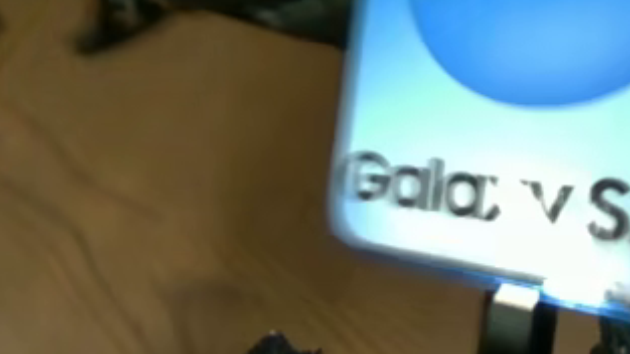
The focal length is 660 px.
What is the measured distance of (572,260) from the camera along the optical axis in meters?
0.090

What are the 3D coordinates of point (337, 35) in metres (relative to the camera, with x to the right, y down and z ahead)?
(0.006, -0.034, 0.154)

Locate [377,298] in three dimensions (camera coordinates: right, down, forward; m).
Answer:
(0.037, 0.070, 0.378)

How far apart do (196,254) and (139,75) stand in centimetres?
22.7

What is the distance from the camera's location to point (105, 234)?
0.566m

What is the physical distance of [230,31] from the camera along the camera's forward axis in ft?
1.905

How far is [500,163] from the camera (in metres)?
0.098

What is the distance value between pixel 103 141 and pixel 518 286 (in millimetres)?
575

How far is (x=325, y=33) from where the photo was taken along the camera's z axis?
0.153 metres

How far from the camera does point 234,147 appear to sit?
512mm

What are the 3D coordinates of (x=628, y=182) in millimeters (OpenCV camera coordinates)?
(44, 1, 86)

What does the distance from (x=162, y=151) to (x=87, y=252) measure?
10.0 cm

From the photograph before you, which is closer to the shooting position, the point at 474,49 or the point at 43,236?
the point at 474,49

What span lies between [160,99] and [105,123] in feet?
0.234

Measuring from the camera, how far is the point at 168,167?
0.552 meters

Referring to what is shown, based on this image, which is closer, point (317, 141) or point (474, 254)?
point (474, 254)

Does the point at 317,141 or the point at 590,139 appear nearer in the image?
the point at 590,139

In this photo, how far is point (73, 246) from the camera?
0.587m

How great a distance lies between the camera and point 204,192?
1.680 ft

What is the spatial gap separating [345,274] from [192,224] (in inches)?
6.02

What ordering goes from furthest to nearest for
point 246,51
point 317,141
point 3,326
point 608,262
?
point 3,326 → point 246,51 → point 317,141 → point 608,262

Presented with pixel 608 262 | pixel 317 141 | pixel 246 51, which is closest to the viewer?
pixel 608 262

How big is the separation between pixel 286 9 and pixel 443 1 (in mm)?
45
